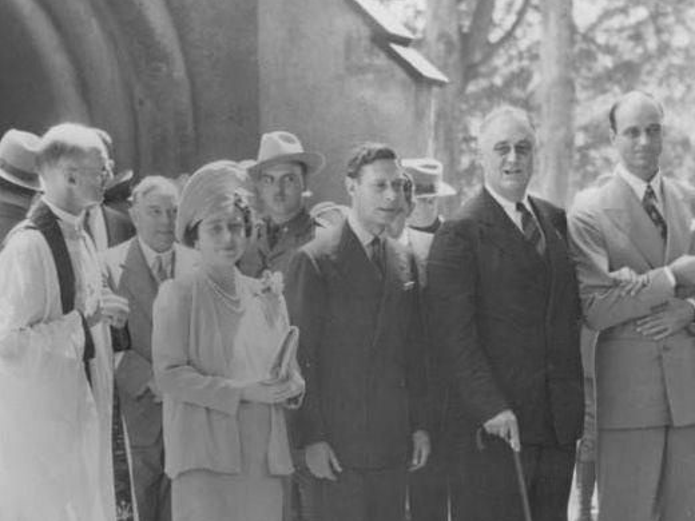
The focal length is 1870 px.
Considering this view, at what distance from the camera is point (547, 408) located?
6957 millimetres

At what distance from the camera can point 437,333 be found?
7017mm

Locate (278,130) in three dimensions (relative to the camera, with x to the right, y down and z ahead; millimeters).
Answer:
(-426, -805, 11545)

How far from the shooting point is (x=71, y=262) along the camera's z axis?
631 centimetres

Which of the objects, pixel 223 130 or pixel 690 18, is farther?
pixel 690 18

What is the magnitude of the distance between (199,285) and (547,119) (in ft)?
47.6

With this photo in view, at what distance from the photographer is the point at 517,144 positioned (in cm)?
706

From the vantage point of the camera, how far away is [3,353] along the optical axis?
611 centimetres

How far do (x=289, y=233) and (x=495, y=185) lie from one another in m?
2.30

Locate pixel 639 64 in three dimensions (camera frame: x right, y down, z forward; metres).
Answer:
(4.12, -2.76, 26.67)

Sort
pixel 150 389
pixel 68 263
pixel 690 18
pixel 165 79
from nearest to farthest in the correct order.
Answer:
1. pixel 68 263
2. pixel 150 389
3. pixel 165 79
4. pixel 690 18

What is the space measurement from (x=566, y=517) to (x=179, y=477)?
60.6 inches

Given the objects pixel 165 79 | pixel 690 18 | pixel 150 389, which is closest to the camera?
pixel 150 389

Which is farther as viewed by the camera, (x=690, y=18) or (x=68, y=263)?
(x=690, y=18)

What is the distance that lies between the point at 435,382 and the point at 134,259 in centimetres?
184

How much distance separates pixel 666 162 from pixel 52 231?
2372 centimetres

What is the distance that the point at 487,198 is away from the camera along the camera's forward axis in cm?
710

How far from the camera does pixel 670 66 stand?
26.9 metres

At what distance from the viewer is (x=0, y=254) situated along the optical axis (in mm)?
6240

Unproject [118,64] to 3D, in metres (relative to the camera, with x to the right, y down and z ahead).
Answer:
(-1.41, -1.20, 11.45)

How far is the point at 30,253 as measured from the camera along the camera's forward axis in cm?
617

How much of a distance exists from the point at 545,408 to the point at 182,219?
1524mm

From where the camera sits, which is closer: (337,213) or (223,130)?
(337,213)
